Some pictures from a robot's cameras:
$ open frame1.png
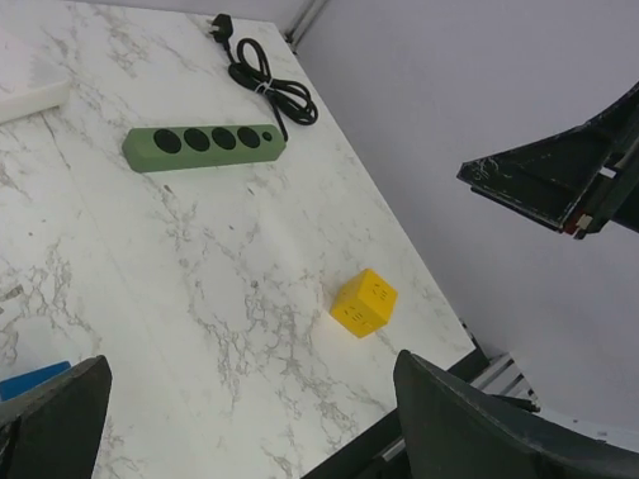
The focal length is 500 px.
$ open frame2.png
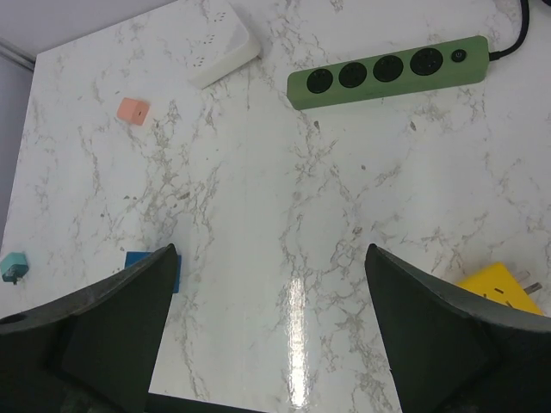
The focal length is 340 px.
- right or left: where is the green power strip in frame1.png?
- Left.
